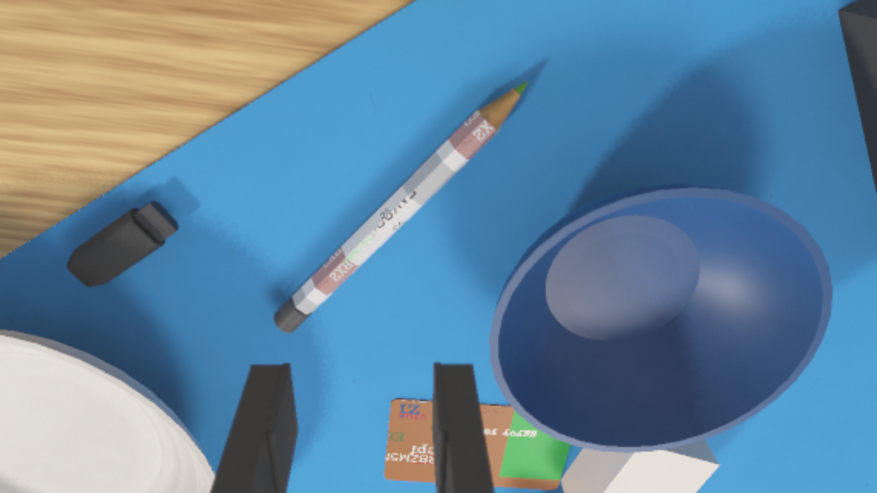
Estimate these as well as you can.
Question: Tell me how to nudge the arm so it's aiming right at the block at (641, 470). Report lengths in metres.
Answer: right 0.11 meters; down 0.11 meters

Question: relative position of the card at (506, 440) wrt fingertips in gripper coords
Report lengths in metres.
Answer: right 0.06 meters; down 0.12 meters; forward 0.10 meters

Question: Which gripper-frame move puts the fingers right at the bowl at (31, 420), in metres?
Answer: left 0.16 meters; down 0.11 meters; forward 0.10 meters

